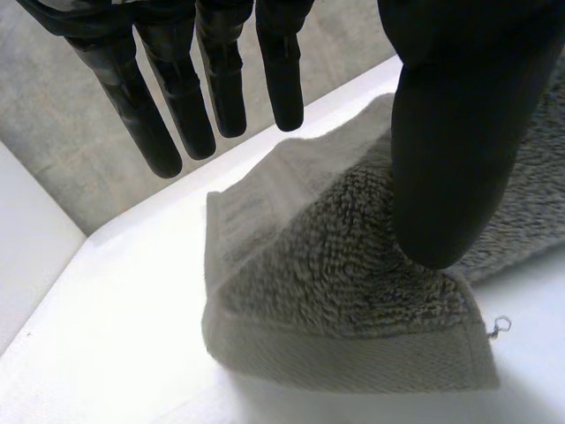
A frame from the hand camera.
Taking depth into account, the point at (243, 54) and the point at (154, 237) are 37.0cm apart.
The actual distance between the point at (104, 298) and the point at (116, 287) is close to 1.5cm.
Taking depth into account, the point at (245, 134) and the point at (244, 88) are 8.3cm apart.
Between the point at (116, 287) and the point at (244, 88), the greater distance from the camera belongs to the point at (244, 88).
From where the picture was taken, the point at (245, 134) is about 66.2cm away.
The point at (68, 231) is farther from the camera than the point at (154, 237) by 16.2cm.
